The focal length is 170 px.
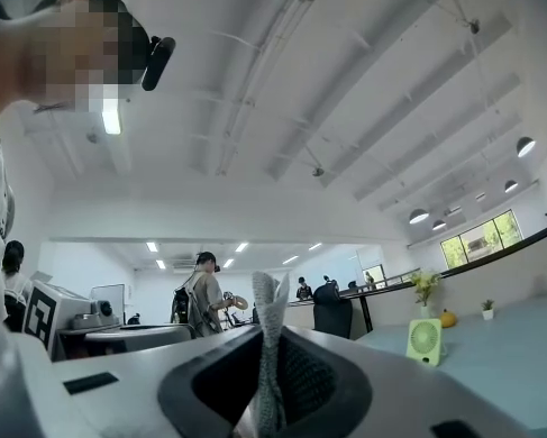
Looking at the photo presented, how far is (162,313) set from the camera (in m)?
4.334

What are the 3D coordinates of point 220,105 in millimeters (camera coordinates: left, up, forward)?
(655, 1452, 1905)

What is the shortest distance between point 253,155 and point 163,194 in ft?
5.552

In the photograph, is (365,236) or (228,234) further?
(365,236)

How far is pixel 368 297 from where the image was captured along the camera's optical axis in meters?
1.041

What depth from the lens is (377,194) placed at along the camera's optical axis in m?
4.592

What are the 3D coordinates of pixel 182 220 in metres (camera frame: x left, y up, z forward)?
(1.392, -0.003, 2.404)

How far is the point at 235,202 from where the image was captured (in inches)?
115.27

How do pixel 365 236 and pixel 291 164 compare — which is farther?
pixel 365 236

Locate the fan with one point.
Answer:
(425, 341)

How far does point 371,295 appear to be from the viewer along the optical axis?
1026mm

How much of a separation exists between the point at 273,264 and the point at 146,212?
4439 millimetres

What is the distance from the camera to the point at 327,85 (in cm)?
209.1

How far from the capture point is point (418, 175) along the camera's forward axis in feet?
12.918

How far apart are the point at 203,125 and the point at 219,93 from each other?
0.522m

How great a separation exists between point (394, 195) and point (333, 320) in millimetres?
5187

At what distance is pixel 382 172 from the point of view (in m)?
3.989

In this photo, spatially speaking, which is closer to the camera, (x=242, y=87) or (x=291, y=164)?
(x=242, y=87)
